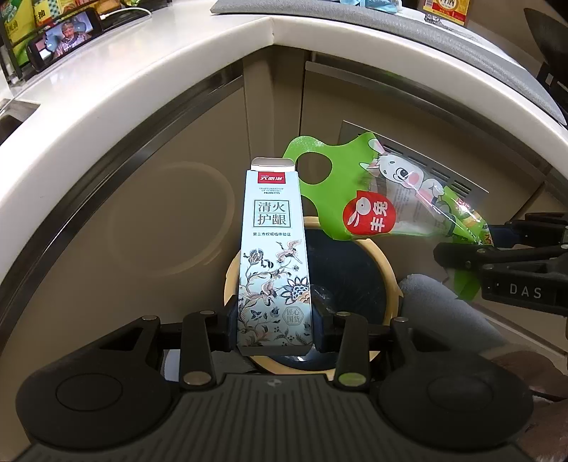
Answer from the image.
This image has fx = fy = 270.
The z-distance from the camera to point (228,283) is 17 inches.
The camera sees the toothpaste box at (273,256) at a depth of 6 inches.
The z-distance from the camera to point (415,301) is 15 inches.
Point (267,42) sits 10 inches from the camera.
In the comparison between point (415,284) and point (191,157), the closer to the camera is point (191,157).
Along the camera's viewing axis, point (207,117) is 10 inches out.
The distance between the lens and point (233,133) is 13 inches.
